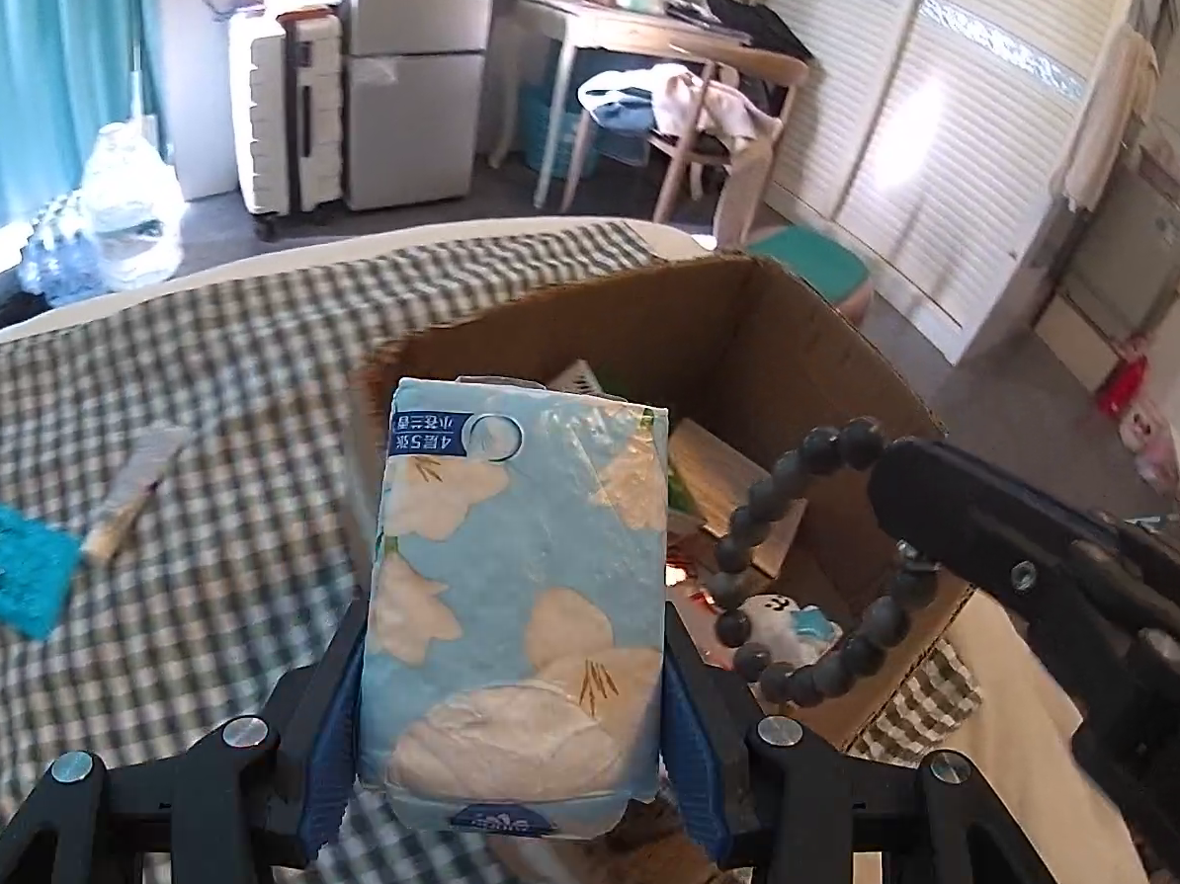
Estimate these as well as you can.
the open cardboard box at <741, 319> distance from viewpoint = 36.5 centimeters
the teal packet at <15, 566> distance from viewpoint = 28.8 centimeters
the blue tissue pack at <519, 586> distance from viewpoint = 9.5 centimeters
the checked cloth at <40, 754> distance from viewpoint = 23.6 centimeters
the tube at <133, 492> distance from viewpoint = 33.4 centimeters
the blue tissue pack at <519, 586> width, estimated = 4.8 centimeters
